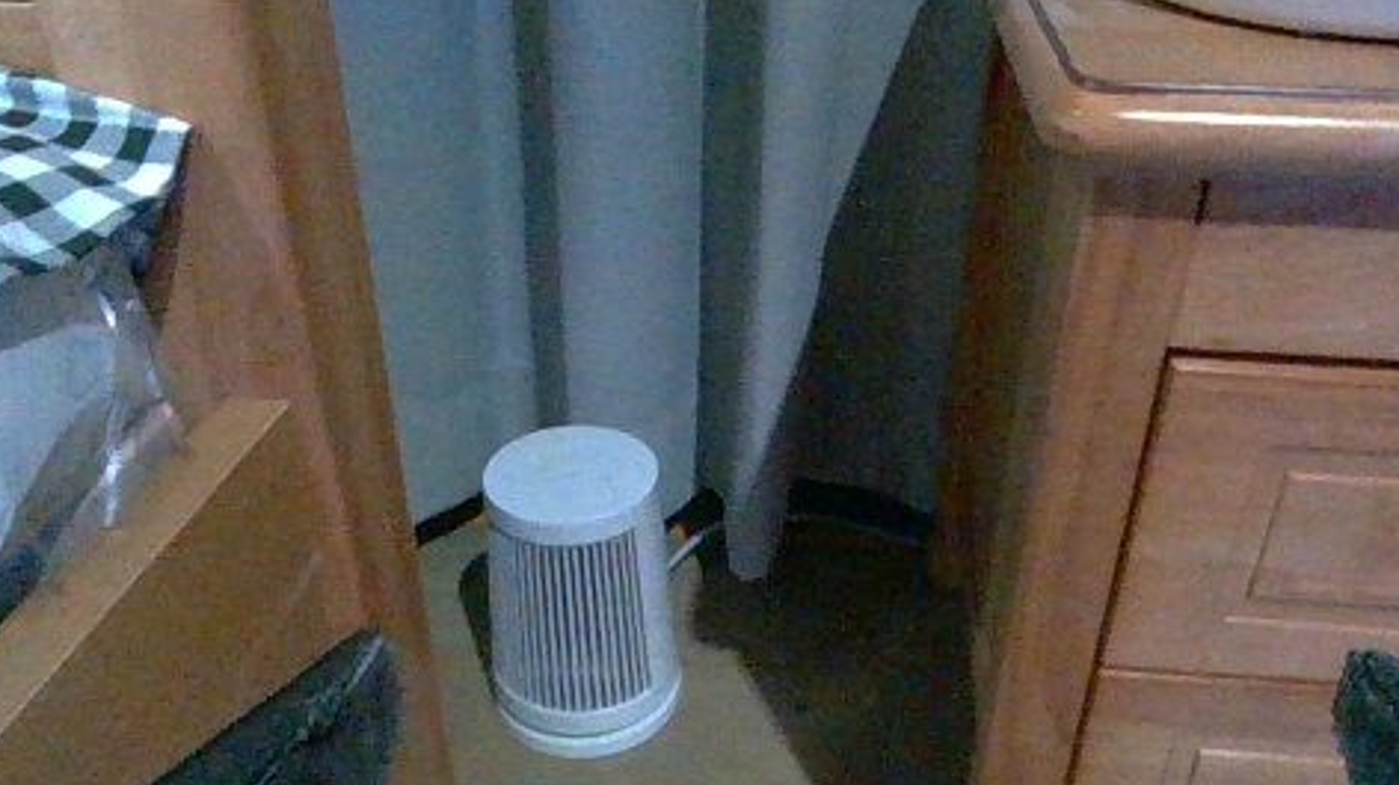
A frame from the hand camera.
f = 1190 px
Query: Where in the image can you see the small white ribbed bin?
Result: column 579, row 593
